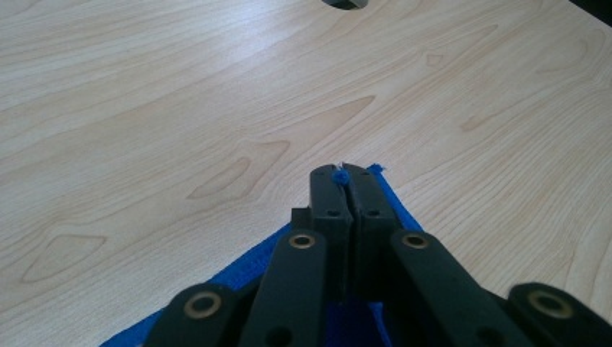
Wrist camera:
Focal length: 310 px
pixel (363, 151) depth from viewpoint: 18.5 centimetres
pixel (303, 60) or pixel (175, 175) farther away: pixel (303, 60)
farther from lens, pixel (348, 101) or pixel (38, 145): pixel (348, 101)
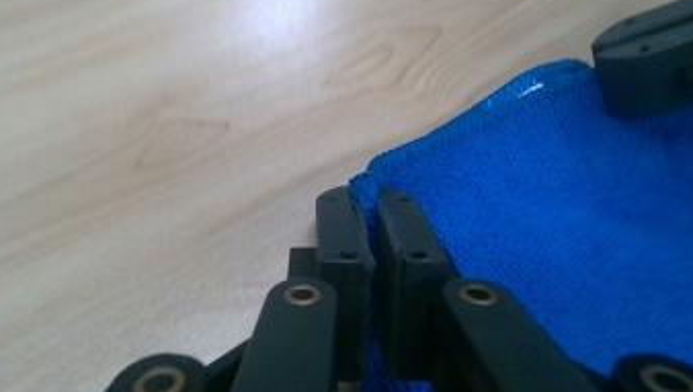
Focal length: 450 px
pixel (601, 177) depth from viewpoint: 14.2 centimetres
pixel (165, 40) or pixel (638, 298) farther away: pixel (165, 40)
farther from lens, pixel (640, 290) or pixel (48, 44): pixel (48, 44)
